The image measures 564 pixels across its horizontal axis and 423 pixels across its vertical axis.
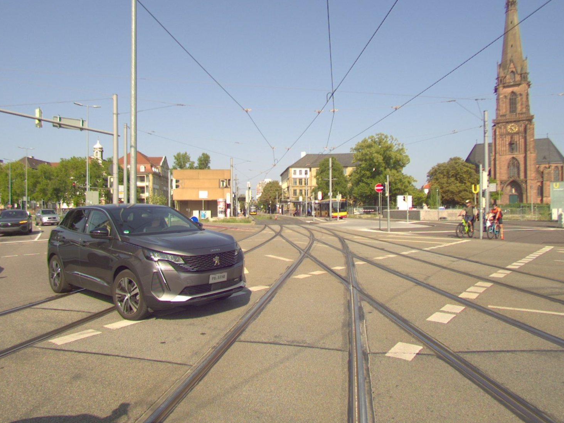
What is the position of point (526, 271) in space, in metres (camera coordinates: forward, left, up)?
(9.69, -5.77, -1.37)

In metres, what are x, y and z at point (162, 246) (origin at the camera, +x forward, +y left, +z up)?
(5.19, 1.66, -0.48)

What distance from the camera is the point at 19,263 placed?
11646 millimetres

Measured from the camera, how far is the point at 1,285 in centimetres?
782

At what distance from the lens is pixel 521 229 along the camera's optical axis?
28.1m

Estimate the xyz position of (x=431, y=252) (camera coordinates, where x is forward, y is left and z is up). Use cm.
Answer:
(1377, -513, -138)

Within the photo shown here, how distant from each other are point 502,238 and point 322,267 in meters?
13.7

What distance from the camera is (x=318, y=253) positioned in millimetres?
13589

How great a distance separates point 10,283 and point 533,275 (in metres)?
11.5

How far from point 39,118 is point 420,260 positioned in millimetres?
17194

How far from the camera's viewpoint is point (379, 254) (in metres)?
13.1

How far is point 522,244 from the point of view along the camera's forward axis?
666 inches

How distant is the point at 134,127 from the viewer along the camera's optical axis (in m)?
12.4

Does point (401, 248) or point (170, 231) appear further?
point (401, 248)

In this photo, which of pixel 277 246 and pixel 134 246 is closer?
pixel 134 246

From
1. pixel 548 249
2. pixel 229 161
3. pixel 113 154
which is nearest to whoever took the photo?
pixel 548 249

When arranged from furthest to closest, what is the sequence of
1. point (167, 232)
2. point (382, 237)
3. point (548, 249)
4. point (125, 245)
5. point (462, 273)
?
point (382, 237) > point (548, 249) > point (462, 273) > point (167, 232) > point (125, 245)

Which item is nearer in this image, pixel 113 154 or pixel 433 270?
pixel 433 270

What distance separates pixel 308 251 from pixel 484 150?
58.1 ft

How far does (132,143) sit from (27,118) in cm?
804

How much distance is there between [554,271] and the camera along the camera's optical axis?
979cm

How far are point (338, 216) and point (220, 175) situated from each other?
1921 cm

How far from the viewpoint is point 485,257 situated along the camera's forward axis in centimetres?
1262
